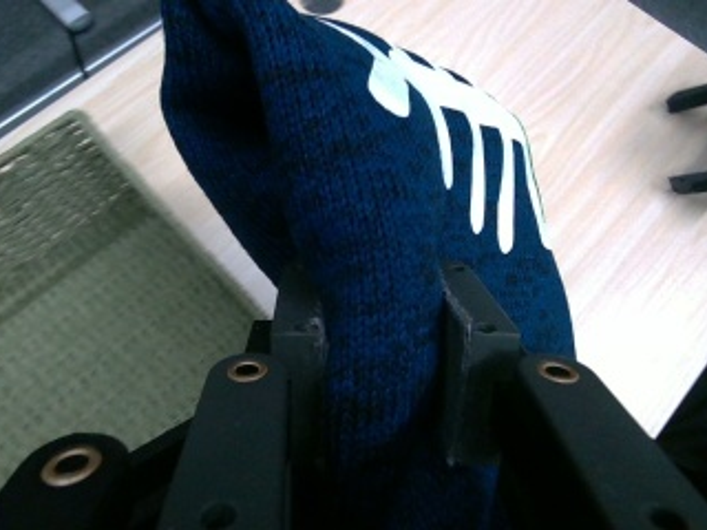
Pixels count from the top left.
Depth-wise, which is further back, the surface at (615,356) or the surface at (644,65)? surface at (644,65)
how about the surface at (701,65), is it farther than 9 inches from the camera
Yes or no? Yes.
Quick one: depth of the surface at (250,312)? Report lengths in inches. Digits only. 13.7
